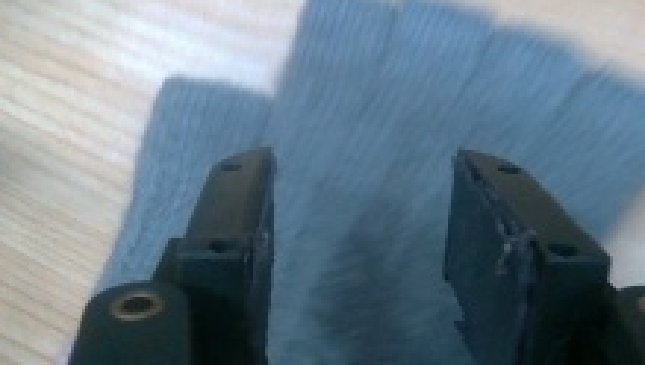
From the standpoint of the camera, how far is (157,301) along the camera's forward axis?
65mm

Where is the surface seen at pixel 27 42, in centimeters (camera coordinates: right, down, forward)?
(-8.6, -4.1, 18.3)

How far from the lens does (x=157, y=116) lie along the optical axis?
0.166 m

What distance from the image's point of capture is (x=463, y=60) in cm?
14.7

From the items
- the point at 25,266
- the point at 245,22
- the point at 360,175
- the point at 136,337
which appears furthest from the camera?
the point at 245,22

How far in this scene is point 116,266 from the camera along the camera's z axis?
0.146 metres

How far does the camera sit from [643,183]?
139mm

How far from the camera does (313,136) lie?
0.145m

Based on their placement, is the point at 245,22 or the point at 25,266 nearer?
the point at 25,266

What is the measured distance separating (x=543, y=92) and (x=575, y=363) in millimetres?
78

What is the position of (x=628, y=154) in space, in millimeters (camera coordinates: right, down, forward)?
(63, -6, 133)

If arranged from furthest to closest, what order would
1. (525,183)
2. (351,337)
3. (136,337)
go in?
(351,337) > (525,183) > (136,337)

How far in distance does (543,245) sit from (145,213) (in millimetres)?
105

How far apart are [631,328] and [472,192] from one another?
0.030 m

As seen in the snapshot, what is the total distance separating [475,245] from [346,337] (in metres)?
0.034

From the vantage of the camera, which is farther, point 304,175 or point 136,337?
point 304,175

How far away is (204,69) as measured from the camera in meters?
0.173

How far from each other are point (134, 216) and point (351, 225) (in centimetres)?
5.8

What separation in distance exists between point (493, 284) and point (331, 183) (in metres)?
0.059

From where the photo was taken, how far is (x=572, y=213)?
0.128 metres

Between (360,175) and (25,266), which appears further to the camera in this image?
(25,266)

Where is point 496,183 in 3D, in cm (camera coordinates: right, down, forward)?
(2.3, 0.0, 8.7)

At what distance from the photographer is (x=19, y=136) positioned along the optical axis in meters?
0.170
